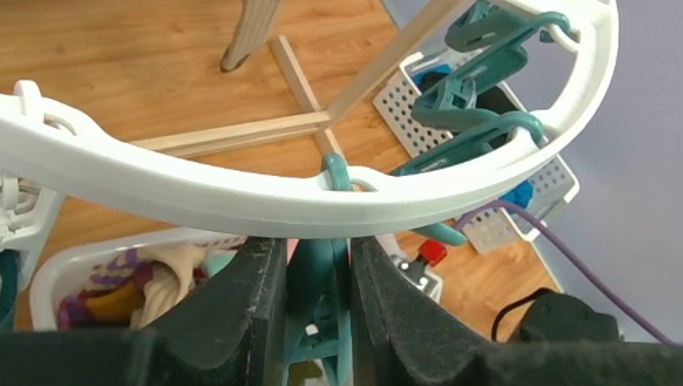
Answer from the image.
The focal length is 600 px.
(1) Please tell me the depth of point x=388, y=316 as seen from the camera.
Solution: 0.088 meters
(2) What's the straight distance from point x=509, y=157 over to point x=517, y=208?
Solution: 0.757 meters
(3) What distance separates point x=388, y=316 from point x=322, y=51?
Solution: 0.801 meters
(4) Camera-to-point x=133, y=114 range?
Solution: 0.637 meters
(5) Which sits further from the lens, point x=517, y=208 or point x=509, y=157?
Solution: Point x=517, y=208
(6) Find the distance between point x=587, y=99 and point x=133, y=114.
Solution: 0.554 meters
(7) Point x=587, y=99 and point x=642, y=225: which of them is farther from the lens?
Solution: Point x=642, y=225
